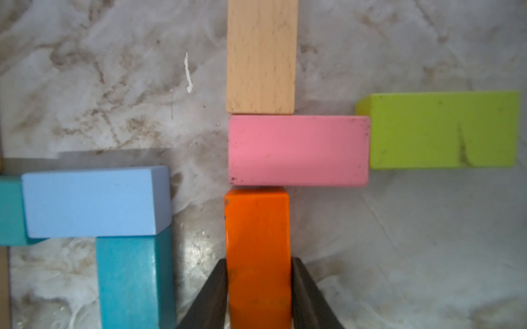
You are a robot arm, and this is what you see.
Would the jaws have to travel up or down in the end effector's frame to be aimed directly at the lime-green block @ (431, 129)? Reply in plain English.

In the gripper frame, pointing straight at the lime-green block @ (431, 129) requires the gripper to move up.

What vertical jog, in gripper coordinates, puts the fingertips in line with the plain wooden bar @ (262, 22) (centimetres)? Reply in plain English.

For the arm to point straight at the plain wooden bar @ (262, 22), its up/down shift in the end effector's frame is 10.3 cm up.

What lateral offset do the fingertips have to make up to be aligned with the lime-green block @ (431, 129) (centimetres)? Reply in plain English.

The left/right displacement of the lime-green block @ (431, 129) relative to the tool tip is 7.1 cm to the right.

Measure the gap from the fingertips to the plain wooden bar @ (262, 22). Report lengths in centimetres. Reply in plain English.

Measured from the fingertips, the plain wooden bar @ (262, 22) is 10.7 cm away.

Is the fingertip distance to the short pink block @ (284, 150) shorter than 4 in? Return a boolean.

true

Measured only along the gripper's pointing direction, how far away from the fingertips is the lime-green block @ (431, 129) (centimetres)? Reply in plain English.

The approach-axis offset between the TCP and the lime-green block @ (431, 129) is 1.3 cm.

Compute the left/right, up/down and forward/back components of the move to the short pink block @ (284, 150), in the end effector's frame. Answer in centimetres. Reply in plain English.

In the tool frame, the offset from the fingertips to the short pink block @ (284, 150) is 1.0 cm to the right, 5.7 cm up and 1.0 cm forward.

